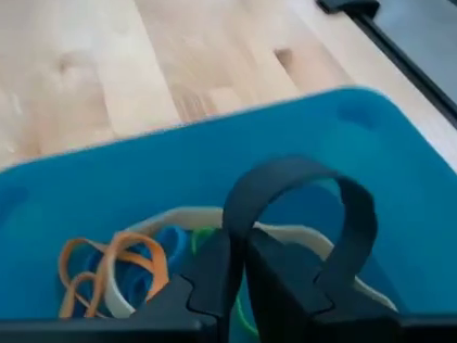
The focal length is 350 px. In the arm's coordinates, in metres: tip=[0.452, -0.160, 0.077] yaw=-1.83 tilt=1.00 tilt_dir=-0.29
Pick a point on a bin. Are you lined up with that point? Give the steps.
Bin: at (362, 130)
Spot straight below the gripper: (234, 238)
Error right in the image ≈ 0.070 m
Error up in the image ≈ 0.072 m
Image right, in the arm's axes = (cos(yaw), sin(yaw)) = (cos(-1.83), sin(-1.83)) = (-0.256, -0.967)
Image up, in the arm's axes = (-sin(yaw), cos(yaw)) = (0.967, -0.256)
Move = error right × image right + error up × image up = 0.070 × (-0.256, -0.967) + 0.072 × (0.967, -0.256) = (0.052, -0.086) m
Goal = tip + move = (0.452, -0.160) + (0.052, -0.086) = (0.504, -0.246) m
Distance to move = √(0.052² + (-0.086)²) = 0.100 m
Lined up (within 0.02 m)? 0.100 ≥ 0.02, so no
